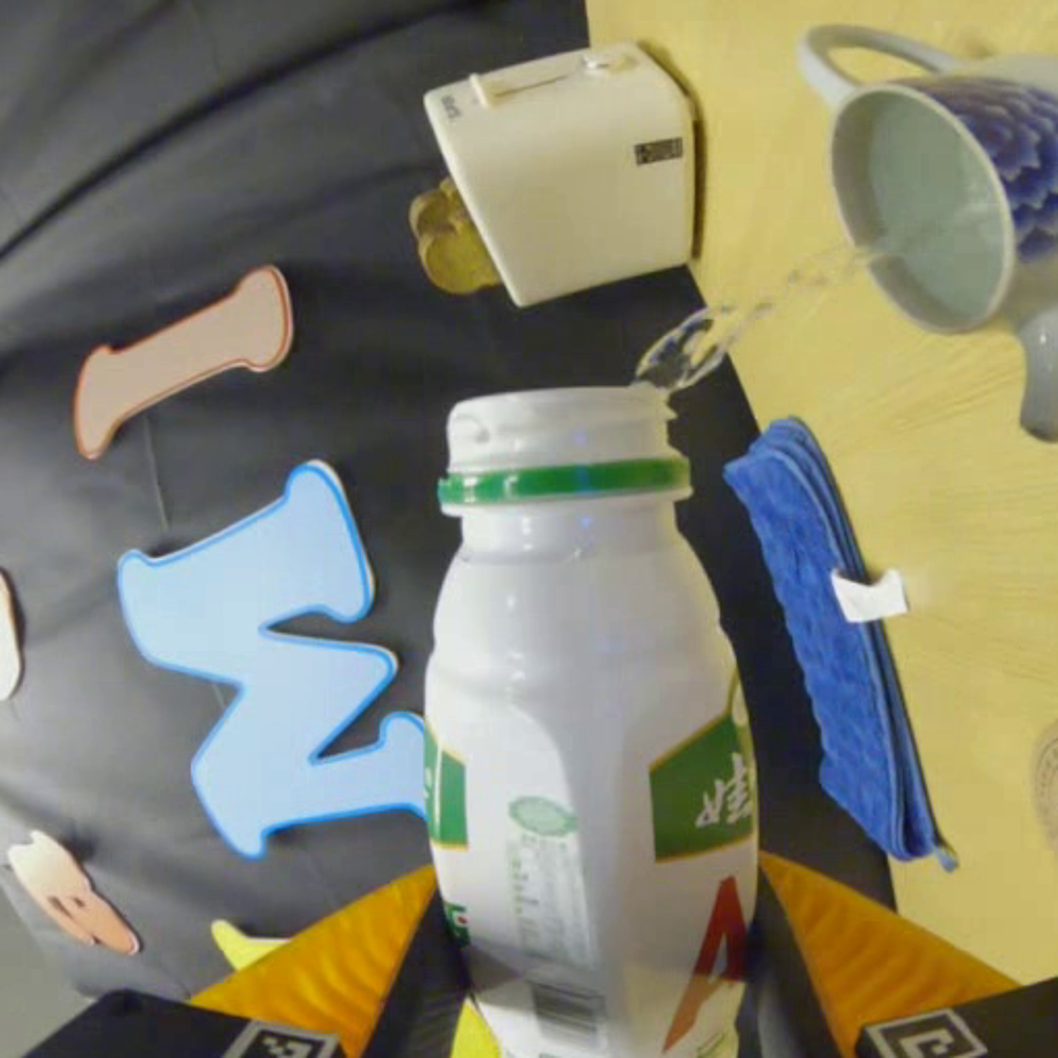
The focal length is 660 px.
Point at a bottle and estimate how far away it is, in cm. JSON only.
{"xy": [583, 700], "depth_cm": 9.0}
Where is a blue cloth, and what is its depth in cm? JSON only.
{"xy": [778, 478], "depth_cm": 45.0}
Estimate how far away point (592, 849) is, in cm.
9.1
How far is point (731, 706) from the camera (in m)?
0.102
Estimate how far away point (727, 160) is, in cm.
33.2
